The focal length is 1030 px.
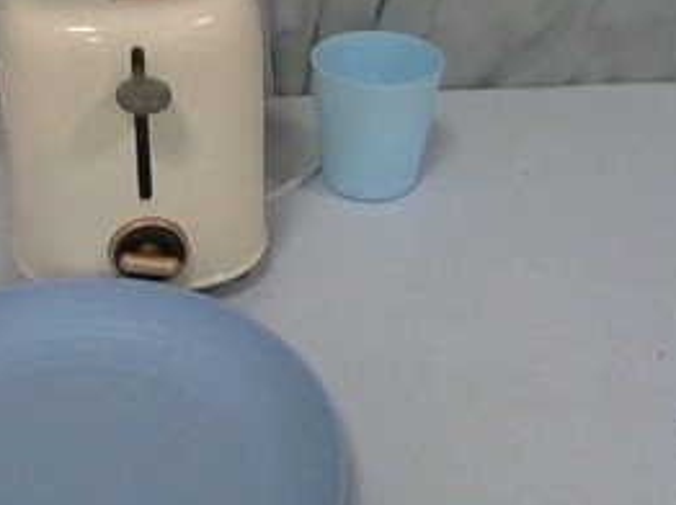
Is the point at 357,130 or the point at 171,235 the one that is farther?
the point at 357,130

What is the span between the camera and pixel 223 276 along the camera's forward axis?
525 millimetres

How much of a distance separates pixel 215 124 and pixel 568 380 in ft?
0.672

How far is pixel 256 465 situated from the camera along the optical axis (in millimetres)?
438

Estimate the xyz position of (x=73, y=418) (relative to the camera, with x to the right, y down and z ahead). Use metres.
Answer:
(-0.118, 0.075, 0.453)

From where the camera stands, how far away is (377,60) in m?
0.638

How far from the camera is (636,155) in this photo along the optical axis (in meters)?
0.690

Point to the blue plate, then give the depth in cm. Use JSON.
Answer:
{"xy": [78, 490], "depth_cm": 42.1}

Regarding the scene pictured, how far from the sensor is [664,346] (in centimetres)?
54.0

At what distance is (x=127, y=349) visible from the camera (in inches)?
19.23

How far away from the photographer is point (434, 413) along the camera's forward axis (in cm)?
48.5

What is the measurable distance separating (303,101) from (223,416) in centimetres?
31.3

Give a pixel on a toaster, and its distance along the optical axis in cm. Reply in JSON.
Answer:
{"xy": [125, 88], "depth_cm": 44.2}

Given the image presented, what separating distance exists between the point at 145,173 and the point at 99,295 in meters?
0.066

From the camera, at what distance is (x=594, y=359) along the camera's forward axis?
1.731 ft

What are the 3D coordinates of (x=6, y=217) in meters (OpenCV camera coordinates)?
(-0.196, -0.020, 0.588)

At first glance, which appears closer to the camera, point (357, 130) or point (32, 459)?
point (32, 459)

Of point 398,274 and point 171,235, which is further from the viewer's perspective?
point 398,274

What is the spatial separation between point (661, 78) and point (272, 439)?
18.52 inches
